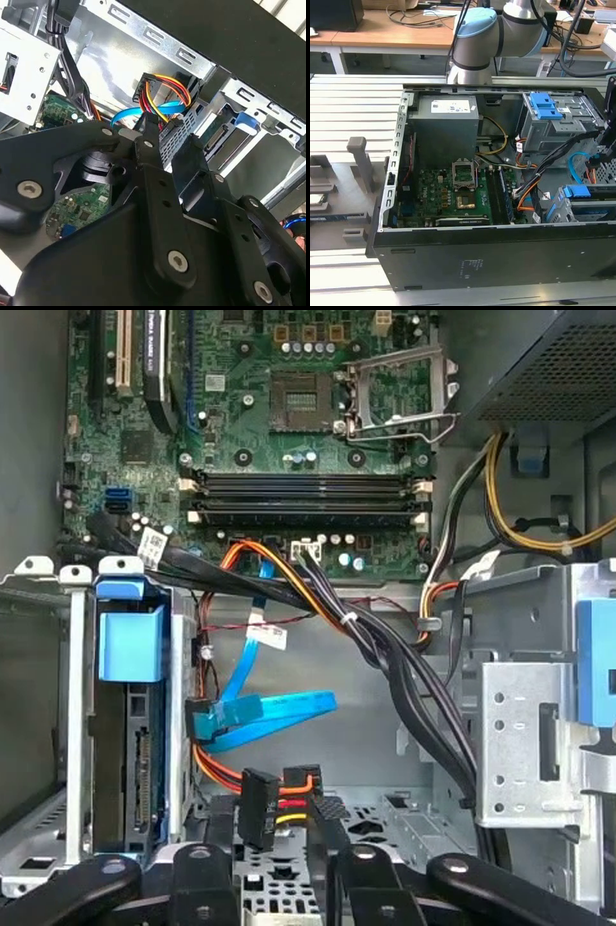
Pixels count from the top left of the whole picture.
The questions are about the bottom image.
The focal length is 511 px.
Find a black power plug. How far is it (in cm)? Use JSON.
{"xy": [261, 804], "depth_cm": 16.6}
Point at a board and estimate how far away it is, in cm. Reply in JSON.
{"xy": [308, 426], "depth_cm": 33.6}
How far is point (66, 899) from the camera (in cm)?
9.4
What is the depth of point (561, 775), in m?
0.185
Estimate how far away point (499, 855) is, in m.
0.202
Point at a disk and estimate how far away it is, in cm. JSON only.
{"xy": [129, 741], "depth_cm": 19.8}
